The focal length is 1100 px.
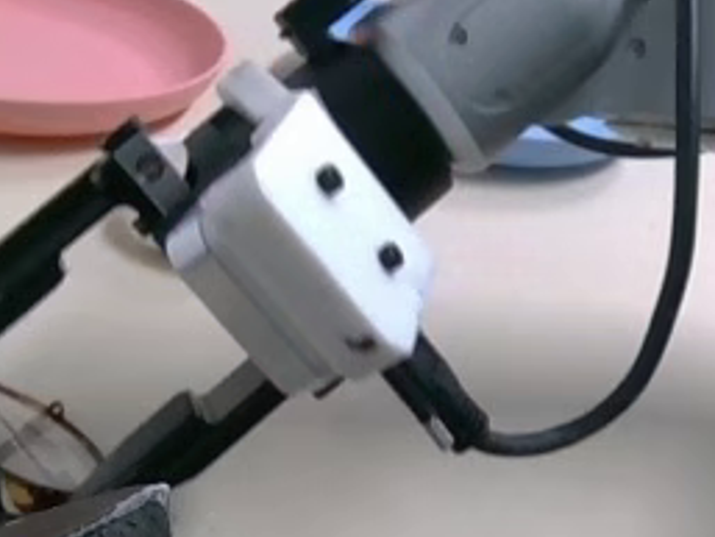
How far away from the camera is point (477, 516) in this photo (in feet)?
1.03

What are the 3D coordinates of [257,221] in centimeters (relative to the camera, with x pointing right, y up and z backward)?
(-1.8, 0.8, -20.7)

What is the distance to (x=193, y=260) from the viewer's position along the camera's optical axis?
21.6 cm

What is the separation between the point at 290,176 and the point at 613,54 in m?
0.11

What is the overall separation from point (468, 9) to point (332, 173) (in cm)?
6.9

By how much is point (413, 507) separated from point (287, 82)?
123 mm

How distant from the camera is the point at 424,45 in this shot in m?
0.27

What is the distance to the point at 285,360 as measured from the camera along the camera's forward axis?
0.729ft

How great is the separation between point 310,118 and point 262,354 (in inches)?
1.87

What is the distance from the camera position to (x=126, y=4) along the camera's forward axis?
0.62 metres

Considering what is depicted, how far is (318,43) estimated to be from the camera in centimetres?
28.4

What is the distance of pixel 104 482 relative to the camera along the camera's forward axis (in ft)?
0.94

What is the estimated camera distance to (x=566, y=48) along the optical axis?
0.27 m

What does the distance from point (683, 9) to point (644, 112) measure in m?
0.04

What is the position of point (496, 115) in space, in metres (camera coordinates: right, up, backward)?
(0.034, 0.037, -0.274)

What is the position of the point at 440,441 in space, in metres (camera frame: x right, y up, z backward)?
(0.019, -0.039, -0.247)

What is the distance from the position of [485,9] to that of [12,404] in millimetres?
177

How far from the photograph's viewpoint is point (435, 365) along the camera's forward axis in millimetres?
239
